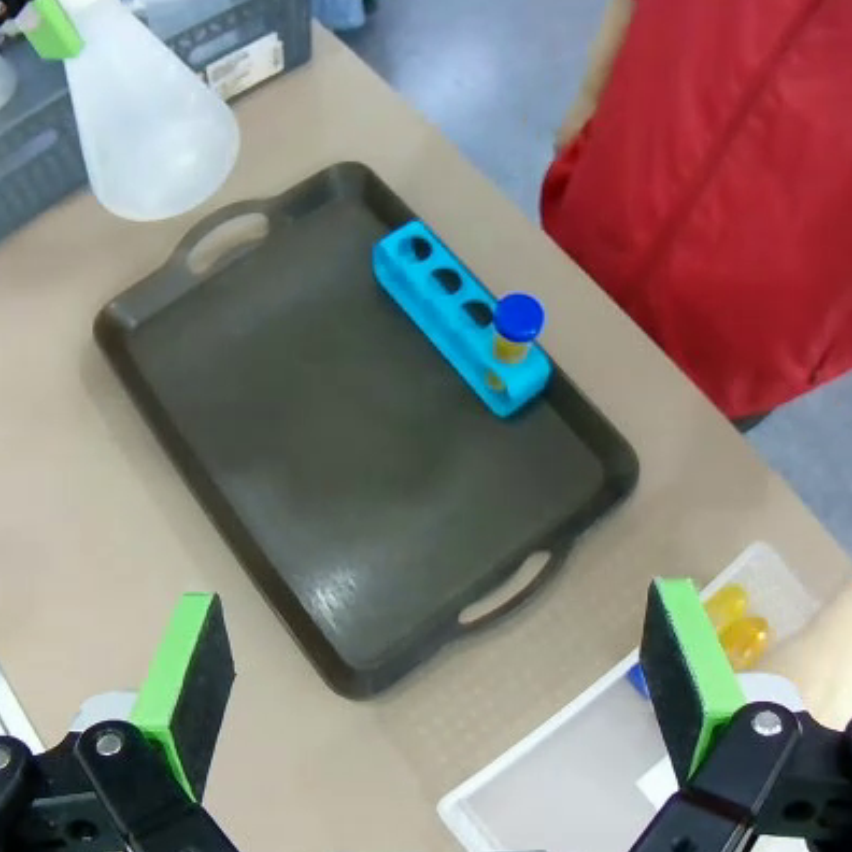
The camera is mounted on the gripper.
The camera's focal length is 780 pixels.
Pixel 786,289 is 9.1 cm above the table.
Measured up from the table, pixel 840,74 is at 26.5 cm.
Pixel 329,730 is 0.0 cm above the table.
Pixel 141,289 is 2.4 cm above the table.
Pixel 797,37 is 26.7 cm above the table.
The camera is 57.8 cm above the table.
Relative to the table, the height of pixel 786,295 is 8.6 cm.
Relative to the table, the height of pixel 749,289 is 6.6 cm.
